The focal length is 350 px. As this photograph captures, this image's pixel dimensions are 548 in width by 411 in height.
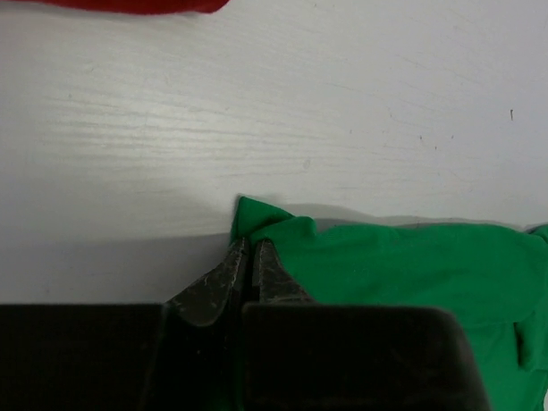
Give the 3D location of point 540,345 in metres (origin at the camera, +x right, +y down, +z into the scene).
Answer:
(0.273, 0.143, 0.361)

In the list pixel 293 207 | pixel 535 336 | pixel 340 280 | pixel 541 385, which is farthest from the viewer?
pixel 541 385

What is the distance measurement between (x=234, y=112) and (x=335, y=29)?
65 millimetres

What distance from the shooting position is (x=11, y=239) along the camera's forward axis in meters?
0.102

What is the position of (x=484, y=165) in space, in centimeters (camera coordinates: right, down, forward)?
(16.0, -3.0, 26.9)

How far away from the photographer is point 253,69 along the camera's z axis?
139 mm

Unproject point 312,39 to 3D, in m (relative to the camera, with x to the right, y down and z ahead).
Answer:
(0.017, -0.072, 0.153)

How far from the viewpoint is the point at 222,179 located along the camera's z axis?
0.140 meters

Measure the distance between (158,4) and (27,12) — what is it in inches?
1.39

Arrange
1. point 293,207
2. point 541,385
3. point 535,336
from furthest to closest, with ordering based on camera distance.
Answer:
point 541,385
point 535,336
point 293,207

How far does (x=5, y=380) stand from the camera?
30 millimetres

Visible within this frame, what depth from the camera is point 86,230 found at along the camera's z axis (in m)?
0.114

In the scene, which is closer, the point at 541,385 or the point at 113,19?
the point at 113,19

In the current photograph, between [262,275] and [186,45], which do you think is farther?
[186,45]

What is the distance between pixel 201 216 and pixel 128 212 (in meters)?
0.028

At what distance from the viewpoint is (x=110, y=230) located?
0.119 m

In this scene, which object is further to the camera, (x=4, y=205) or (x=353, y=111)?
(x=353, y=111)

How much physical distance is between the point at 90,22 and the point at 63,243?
0.069m

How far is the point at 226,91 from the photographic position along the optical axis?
13.4 cm

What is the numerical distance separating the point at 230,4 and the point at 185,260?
9.8 cm

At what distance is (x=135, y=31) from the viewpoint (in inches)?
4.37

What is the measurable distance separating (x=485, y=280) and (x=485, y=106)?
0.439ft

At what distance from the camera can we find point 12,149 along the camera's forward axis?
9.8cm
